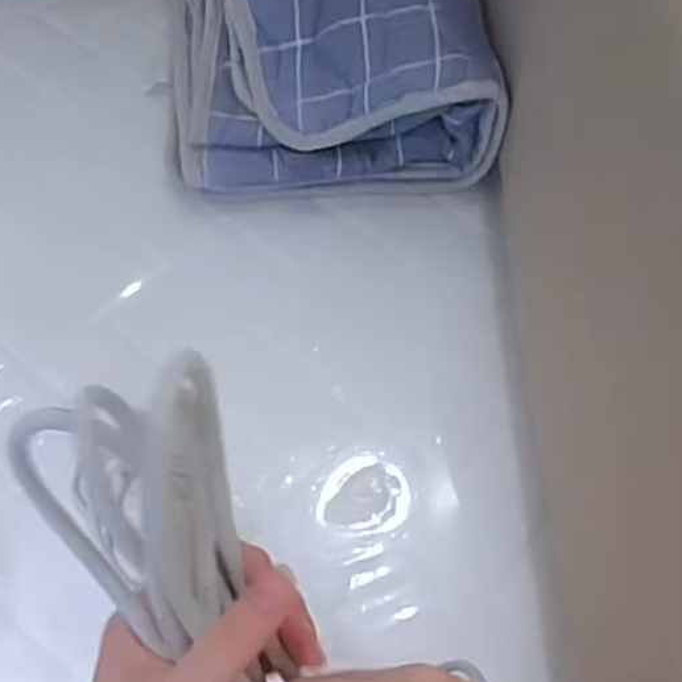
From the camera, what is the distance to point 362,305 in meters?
1.023

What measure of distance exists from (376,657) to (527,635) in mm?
147

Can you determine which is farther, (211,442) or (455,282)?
(455,282)

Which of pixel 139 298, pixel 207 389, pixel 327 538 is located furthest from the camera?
pixel 139 298

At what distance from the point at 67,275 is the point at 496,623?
632 mm

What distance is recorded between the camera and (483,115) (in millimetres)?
1056

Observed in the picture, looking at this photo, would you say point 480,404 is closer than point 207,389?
No

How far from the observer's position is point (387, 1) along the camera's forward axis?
3.512ft

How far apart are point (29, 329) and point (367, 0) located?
0.573 metres

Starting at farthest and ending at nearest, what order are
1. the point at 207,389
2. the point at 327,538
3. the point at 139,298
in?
1. the point at 139,298
2. the point at 327,538
3. the point at 207,389

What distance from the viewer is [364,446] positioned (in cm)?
92.1

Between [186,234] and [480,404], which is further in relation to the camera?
[186,234]

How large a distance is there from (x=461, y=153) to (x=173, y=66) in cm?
39.8

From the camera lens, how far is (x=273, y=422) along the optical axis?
928 millimetres

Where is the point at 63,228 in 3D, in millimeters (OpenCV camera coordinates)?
(-348, -140, 1060)

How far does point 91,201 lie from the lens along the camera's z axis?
3.556 ft

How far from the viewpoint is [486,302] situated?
102.7cm

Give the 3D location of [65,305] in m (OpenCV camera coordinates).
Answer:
(-0.324, -0.042, 0.987)

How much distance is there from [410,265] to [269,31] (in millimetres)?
338

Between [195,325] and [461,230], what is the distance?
0.359m

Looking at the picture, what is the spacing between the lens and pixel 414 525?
871 mm

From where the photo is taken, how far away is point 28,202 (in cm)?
108.6

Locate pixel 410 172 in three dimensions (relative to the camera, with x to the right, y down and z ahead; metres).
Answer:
(0.089, -0.215, 1.109)
